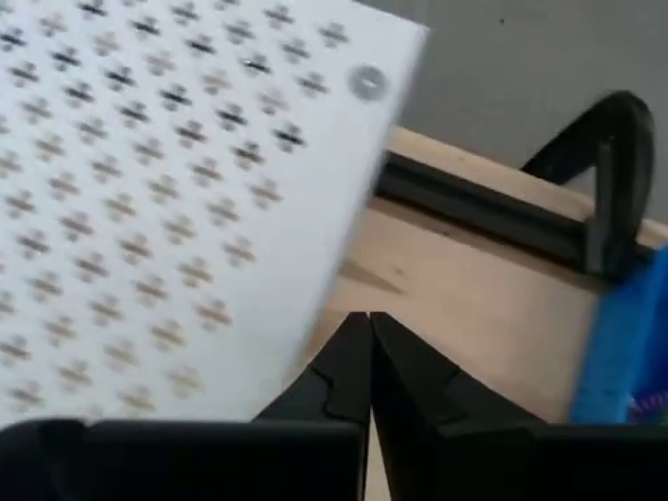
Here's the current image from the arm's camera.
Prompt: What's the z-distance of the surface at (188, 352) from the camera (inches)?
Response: Roughly 4.1 in from the viewpoint.

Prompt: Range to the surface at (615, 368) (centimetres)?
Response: 20.0 cm.

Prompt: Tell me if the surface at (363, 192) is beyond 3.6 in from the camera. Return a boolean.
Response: true

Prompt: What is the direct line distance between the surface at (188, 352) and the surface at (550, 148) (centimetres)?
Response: I'd say 28.4 cm.

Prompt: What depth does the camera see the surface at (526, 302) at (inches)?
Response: 9.8 in.

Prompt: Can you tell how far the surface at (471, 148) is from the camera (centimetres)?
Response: It's about 113.1 cm away.

